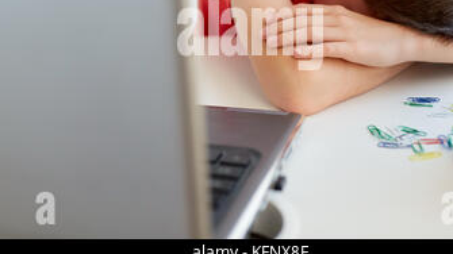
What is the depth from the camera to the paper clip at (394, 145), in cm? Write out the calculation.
Edge pixels: (377, 144), (412, 144)
Physical span parallel to the image plane ≈ 3.2 cm
Span in the image = 412 - 377 = 35 px
Focal length ≈ 520 px
Distance from the camera = focal length * physical span / span in the image = 520 * 3.2 / 35 = 47.5 cm
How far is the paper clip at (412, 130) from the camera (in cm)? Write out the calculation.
Edge pixels: (399, 130), (425, 131)
Physical span parallel to the image plane ≈ 2.5 cm
Span in the image = sqrt((425 - 399)^2 + (131 - 130)^2) = 26 px
Distance from the camera = focal length * physical span / span in the image = 520 * 2.5 / 26 = 50.0 cm
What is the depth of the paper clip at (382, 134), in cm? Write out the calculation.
Edge pixels: (367, 128), (395, 138)
Physical span parallel to the image plane ≈ 2.8 cm
Span in the image = sqrt((395 - 367)^2 + (138 - 128)^2) = 30 px
Distance from the camera = focal length * physical span / span in the image = 520 * 2.8 / 30 = 48.5 cm
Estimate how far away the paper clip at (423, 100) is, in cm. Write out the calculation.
Edge pixels: (406, 100), (440, 100)
Physical span parallel to the image plane ≈ 3.7 cm
Span in the image = 440 - 406 = 34 px
Distance from the camera = focal length * physical span / span in the image = 520 * 3.7 / 34 = 56.6 cm
